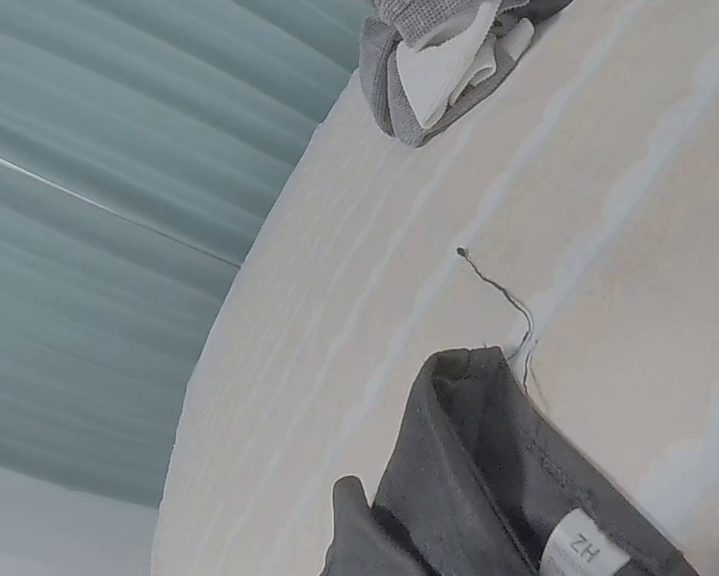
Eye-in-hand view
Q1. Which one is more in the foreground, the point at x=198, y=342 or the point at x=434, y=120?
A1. point at x=434, y=120

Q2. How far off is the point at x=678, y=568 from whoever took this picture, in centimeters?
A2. 6.4

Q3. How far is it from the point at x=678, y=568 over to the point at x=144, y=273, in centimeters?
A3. 187.9

